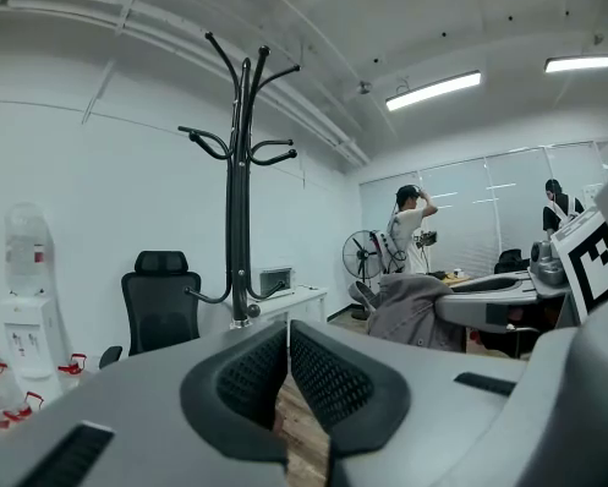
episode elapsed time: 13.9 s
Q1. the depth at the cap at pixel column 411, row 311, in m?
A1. 0.17 m

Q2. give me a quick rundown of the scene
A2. It's a wide-angle view of a white-walled office or lab, with grey gripper jaws with black textured pads in the foreground. A tall black rack with curved hooks stands near the middle, with a black mesh office chair beside it. Farther back are a large fan and some people near glass panels, under bright ceiling lights.

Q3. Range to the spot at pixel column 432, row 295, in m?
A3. 0.17 m

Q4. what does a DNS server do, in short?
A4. Translates domain names into IP addresses

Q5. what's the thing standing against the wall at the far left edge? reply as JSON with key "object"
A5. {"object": "water dispenser"}

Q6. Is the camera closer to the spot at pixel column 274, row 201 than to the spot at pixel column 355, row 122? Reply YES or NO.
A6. YES

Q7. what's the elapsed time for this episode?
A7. The elapsed time is 13.9 s.

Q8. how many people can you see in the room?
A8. There are two people, both toward the right side in the background.

